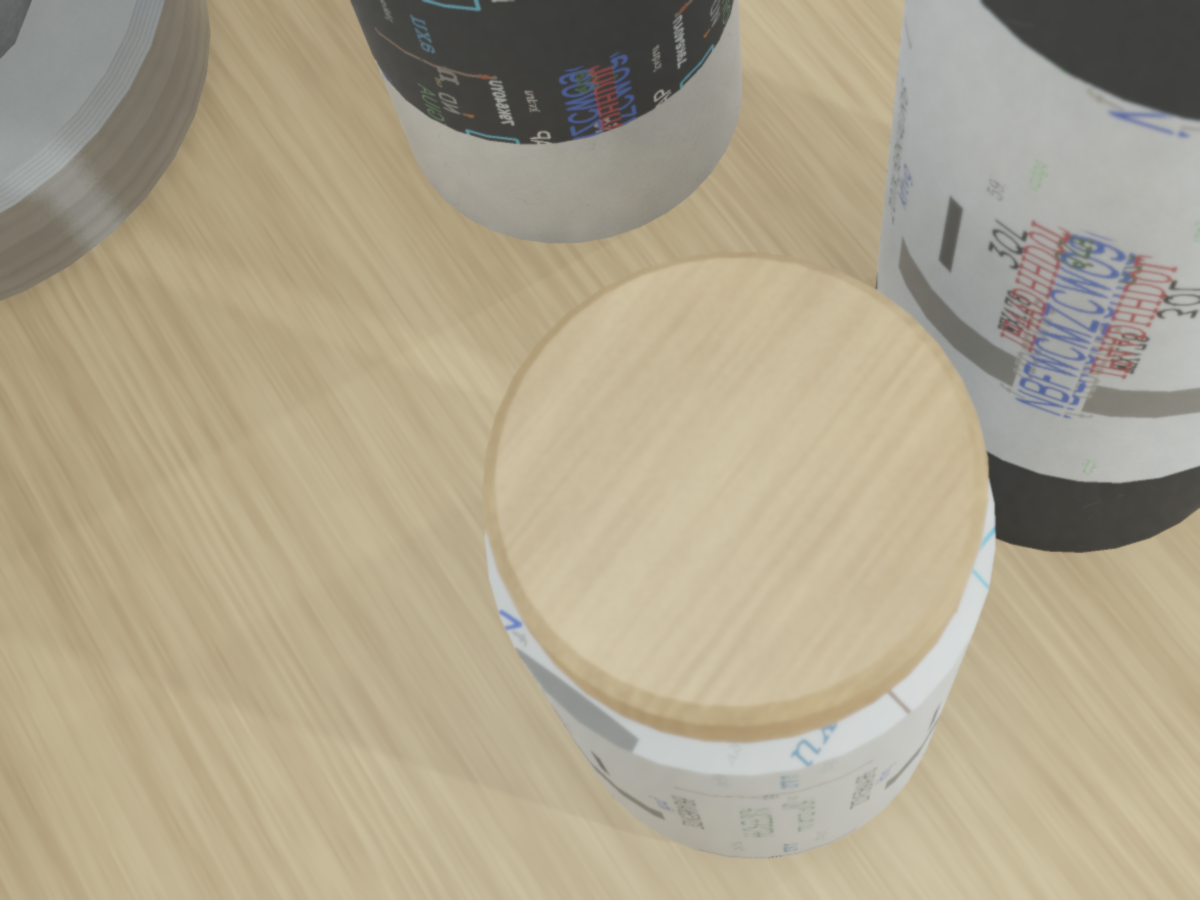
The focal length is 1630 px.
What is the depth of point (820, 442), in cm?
20.7
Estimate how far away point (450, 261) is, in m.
0.35
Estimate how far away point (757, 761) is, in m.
0.21
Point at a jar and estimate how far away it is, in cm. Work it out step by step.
Pixel: (741, 544)
Edge pixels: (537, 682), (971, 403)
Size in the image = sqrt((971 - 537)^2 + (682 - 403)^2) = 516 px
Actual size ≈ 6.8 cm
Distance = focal length * actual size / size in the image = 1630 * 6.8 / 516 = 21.5 cm
